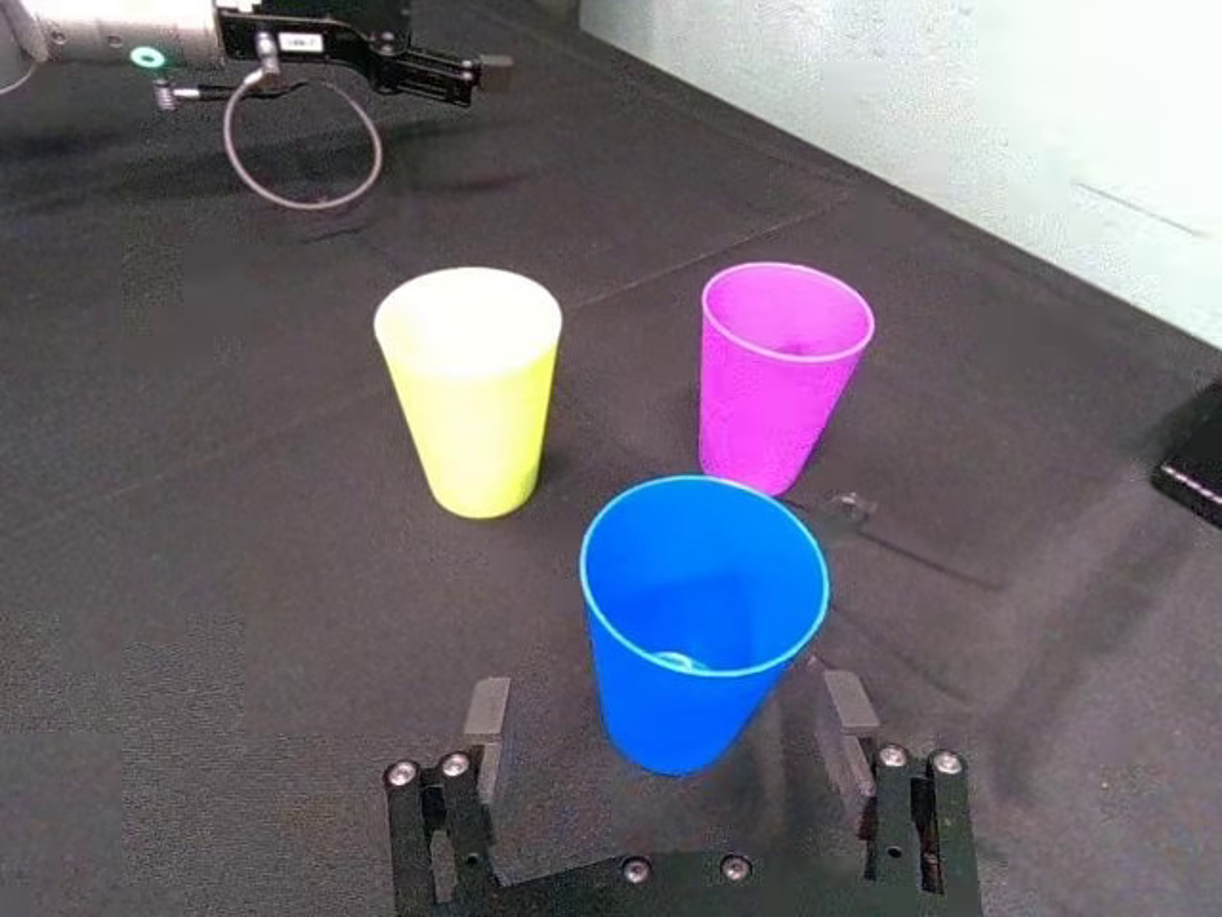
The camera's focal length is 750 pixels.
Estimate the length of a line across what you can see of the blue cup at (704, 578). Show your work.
Real span ≈ 7.9 cm
Edge pixels: (689, 476), (730, 744)
Span in pixels = √((730 - 689)² + (744 - 476)²) = 271 px
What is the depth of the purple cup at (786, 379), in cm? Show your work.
Real span ≈ 5.5 cm
Edge pixels: (700, 351), (840, 397)
Span in pixels = √((840 - 700)² + (397 - 351)²) = 147 px
Distance = focal length × real span / span in pixels = 750 × 5.5 / 147 = 28.1 cm
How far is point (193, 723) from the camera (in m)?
0.237
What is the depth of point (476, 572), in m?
0.286
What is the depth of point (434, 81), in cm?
40.8
